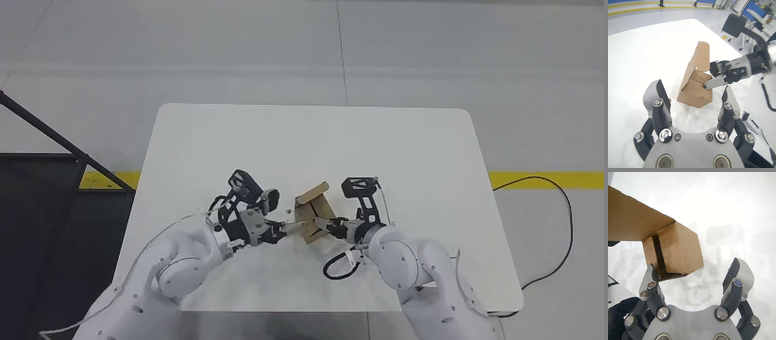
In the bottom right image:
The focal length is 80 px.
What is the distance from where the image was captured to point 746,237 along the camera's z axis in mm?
145

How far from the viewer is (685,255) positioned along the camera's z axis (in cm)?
12.1

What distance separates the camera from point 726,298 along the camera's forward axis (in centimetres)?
7.0

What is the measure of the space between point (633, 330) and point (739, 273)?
10.5 cm

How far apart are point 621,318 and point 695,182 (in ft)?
3.897

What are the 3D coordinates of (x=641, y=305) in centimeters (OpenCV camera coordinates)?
(-5.0, 4.9, 8.0)

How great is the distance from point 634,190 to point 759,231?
0.399 m

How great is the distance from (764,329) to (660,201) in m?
0.400

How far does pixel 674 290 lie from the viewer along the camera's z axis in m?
0.231

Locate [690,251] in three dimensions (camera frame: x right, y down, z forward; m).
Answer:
(-0.003, -0.006, 0.139)

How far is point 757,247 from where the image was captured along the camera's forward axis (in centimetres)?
13.8

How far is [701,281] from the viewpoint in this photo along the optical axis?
0.631 ft

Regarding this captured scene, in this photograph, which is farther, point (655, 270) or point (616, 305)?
point (616, 305)

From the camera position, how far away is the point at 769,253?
0.131 metres

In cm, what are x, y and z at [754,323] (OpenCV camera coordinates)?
(5.1, 5.6, 5.8)

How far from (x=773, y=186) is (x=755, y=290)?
199mm

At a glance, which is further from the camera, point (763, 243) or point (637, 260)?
point (637, 260)

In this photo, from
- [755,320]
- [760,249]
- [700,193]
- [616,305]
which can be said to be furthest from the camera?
[616,305]

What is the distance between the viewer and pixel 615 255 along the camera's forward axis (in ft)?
1.170

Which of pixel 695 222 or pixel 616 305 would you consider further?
pixel 616 305

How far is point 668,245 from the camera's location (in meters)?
0.119

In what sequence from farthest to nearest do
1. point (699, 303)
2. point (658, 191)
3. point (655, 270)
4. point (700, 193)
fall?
point (658, 191), point (699, 303), point (700, 193), point (655, 270)

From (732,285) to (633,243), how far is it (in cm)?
34.6
